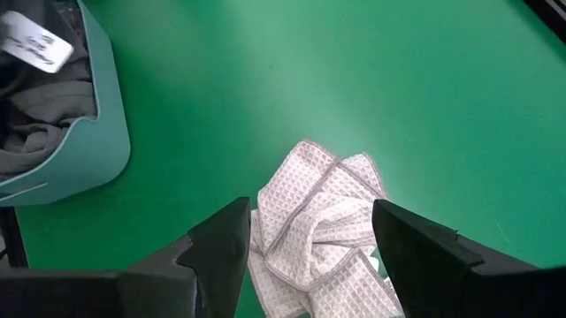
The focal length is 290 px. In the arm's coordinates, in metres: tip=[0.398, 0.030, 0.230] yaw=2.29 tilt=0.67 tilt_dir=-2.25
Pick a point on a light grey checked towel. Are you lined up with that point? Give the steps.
Light grey checked towel: at (320, 231)
Spot straight below the gripper: (322, 234)
Error right in the image ~ -0.002 m
Error up in the image ~ 0.001 m
Image right, in the arm's axes = (cos(yaw), sin(yaw)) = (cos(2.29), sin(2.29)) = (-0.659, 0.752)
Image up, in the arm's axes = (-sin(yaw), cos(yaw)) = (-0.752, -0.659)
Move = error right * image right + error up * image up = -0.002 * (-0.659, 0.752) + 0.001 * (-0.752, -0.659) = (0.001, -0.002) m
New position = tip + move = (0.398, 0.030) + (0.001, -0.002) = (0.399, 0.028) m
Length of the move = sqrt(0.001**2 + (-0.002)**2) = 0.002 m
Lined up (within 0.02 m)? 0.002 < 0.02, so yes
